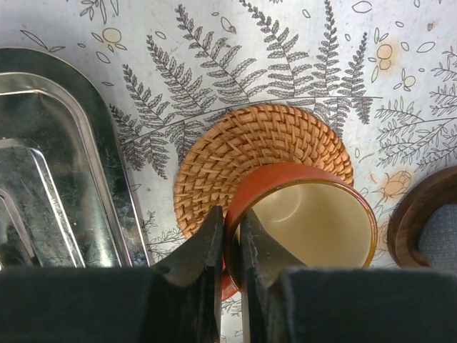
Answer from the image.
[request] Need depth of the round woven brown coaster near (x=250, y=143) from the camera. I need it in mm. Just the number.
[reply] 168
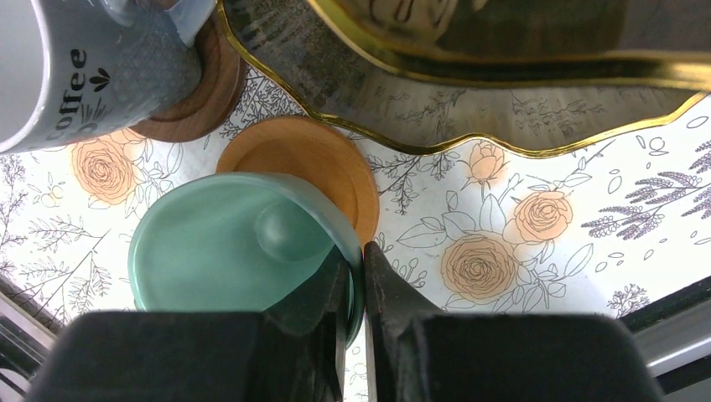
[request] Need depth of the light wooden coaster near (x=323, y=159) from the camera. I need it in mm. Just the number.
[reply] 181
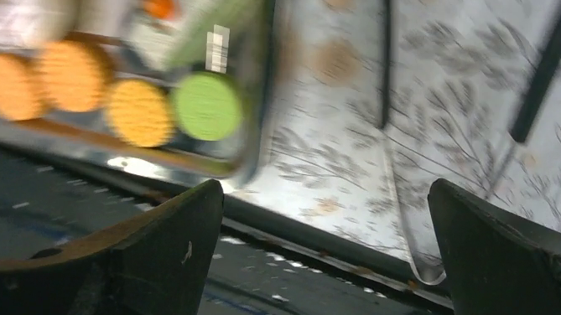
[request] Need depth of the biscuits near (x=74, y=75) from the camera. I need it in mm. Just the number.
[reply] 239
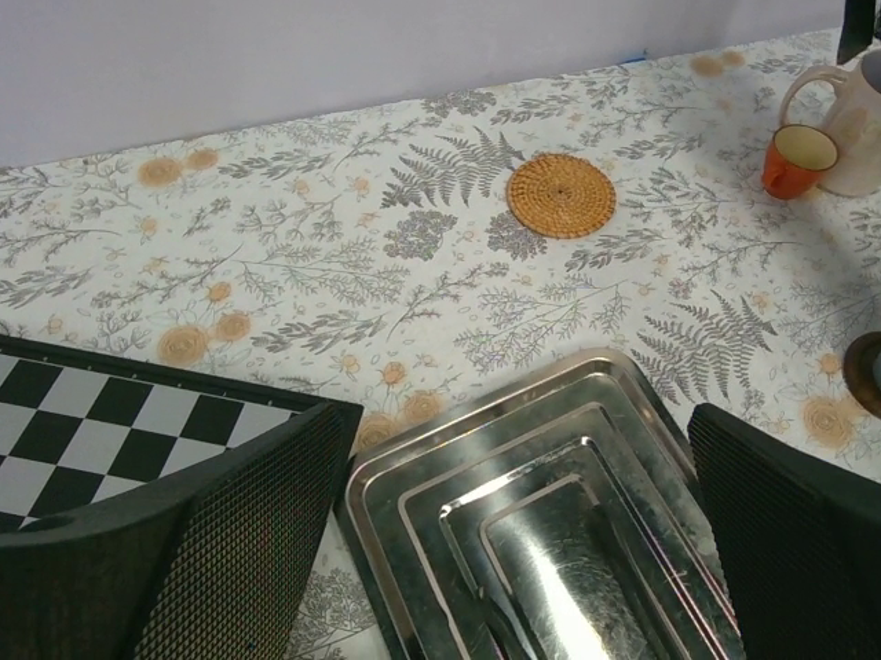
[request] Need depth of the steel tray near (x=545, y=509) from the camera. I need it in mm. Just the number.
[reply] 435
